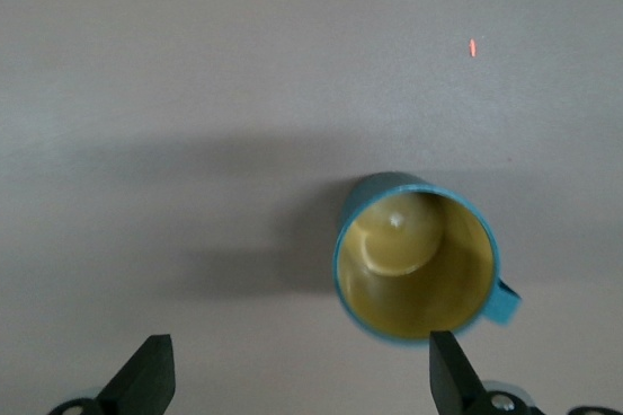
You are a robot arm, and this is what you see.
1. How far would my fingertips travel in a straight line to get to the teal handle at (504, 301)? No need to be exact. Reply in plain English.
The teal handle at (504, 301) lies roughly 5 in from the fingertips.
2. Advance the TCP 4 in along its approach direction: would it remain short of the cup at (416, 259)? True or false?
true
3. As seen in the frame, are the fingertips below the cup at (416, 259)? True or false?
True.
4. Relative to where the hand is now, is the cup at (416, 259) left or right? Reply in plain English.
From the hand's current position, the cup at (416, 259) is to the right.
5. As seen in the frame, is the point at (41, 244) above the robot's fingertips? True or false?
True.
